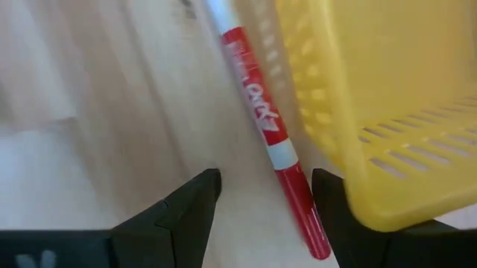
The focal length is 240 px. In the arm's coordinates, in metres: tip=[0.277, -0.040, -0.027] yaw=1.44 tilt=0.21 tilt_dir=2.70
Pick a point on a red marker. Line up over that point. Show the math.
Red marker: at (272, 141)
Spot straight below the gripper: (262, 175)
Offset right in the image ≈ 0.001 m
Offset up in the image ≈ 0.019 m
Image right, in the arm's axes = (cos(yaw), sin(yaw)) = (cos(1.44), sin(1.44)) = (0.130, 0.991)
Image up, in the arm's axes = (-sin(yaw), cos(yaw)) = (-0.991, 0.130)
Move = offset right · image right + offset up · image up = 0.001 · (0.130, 0.991) + 0.019 · (-0.991, 0.130) = (-0.019, 0.003) m
New position = tip + move = (0.277, -0.040) + (-0.019, 0.003) = (0.258, -0.037) m
Length of the move = √((-0.019)² + 0.003²) = 0.019 m
Lined up before moving (within 0.02 m)? 0.019 < 0.02, so yes
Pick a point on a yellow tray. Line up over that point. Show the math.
Yellow tray: at (387, 112)
Spot straight below the gripper: (262, 175)
Offset right in the image ≈ 0.053 m
Offset up in the image ≈ 0.030 m
Image right, in the arm's axes = (cos(yaw), sin(yaw)) = (cos(1.44), sin(1.44)) = (0.130, 0.991)
Image up, in the arm's axes = (-sin(yaw), cos(yaw)) = (-0.991, 0.130)
Move = offset right · image right + offset up · image up = 0.053 · (0.130, 0.991) + 0.030 · (-0.991, 0.130) = (-0.023, 0.056) m
New position = tip + move = (0.277, -0.040) + (-0.023, 0.056) = (0.254, 0.016) m
Length of the move = √((-0.023)² + 0.056²) = 0.061 m
Lined up before moving (within 0.02 m)? 0.061 ≥ 0.02, so no
